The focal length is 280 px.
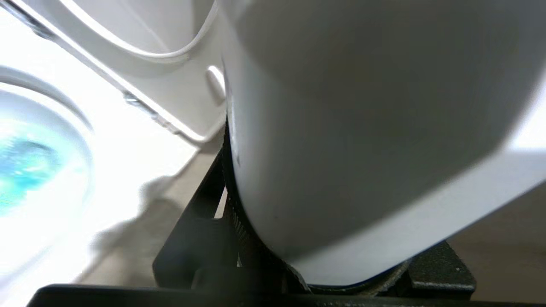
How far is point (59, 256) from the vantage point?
0.382 meters

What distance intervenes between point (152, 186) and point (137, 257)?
0.109m

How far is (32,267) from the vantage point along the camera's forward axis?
38.0 centimetres

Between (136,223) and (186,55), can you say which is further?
(136,223)

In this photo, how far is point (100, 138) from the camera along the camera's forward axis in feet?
1.320

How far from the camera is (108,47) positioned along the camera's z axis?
0.345m

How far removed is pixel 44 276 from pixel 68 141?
202 mm

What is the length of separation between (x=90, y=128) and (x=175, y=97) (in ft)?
0.448

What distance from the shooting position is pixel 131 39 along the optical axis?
0.325m

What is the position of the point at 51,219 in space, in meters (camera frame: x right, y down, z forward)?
(-0.355, 0.105, 0.435)

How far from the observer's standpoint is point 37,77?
364 mm

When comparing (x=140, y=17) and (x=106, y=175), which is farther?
(x=106, y=175)

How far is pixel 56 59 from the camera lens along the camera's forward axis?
37.4cm

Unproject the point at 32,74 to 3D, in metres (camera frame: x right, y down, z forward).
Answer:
(-0.319, -0.104, 0.361)

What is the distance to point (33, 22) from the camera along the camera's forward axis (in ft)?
1.147

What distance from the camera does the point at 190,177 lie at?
46.9 cm

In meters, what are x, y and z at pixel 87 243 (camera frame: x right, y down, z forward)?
(-0.267, 0.129, 0.392)

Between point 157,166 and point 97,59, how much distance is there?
0.173m

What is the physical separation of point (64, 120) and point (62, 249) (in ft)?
0.632

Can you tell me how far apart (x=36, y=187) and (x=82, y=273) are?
0.614ft
